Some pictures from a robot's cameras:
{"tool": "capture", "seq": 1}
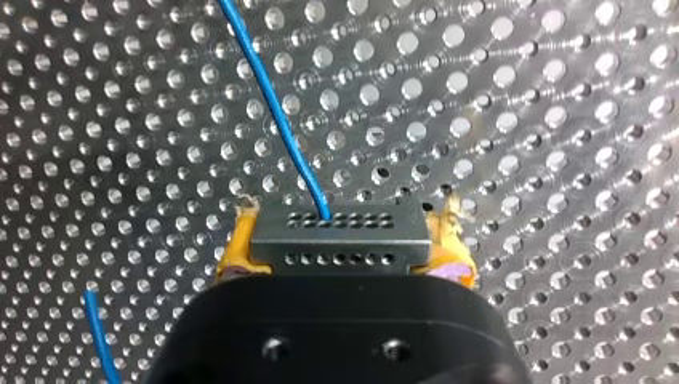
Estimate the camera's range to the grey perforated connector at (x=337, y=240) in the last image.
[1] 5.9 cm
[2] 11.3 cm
2
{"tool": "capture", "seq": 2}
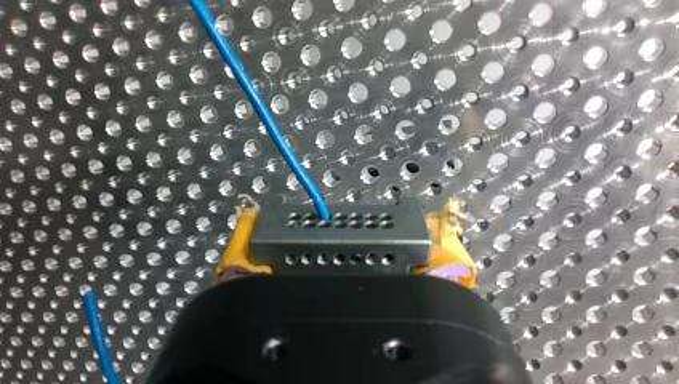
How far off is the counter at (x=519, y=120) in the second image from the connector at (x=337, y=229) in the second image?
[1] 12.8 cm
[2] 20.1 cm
1
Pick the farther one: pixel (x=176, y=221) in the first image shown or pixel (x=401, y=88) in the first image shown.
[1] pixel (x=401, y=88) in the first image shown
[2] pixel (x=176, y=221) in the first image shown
2
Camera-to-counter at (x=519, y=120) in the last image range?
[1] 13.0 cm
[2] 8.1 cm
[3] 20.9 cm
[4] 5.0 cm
3
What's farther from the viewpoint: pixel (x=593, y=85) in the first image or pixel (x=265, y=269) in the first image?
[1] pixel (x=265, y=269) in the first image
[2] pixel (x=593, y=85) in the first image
2
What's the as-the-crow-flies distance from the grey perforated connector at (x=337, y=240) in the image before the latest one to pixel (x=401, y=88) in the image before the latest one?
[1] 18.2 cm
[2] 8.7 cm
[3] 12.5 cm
3
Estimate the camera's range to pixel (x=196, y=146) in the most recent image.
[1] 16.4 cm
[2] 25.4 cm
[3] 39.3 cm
2
